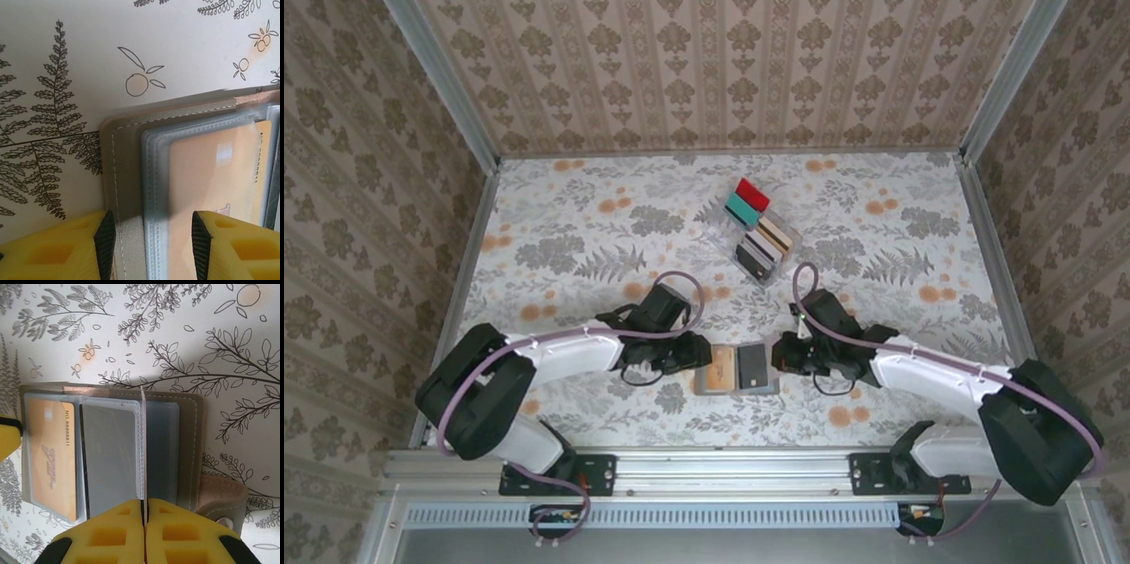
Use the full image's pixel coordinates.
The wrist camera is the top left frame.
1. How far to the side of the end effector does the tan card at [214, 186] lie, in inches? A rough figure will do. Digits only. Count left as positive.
-1
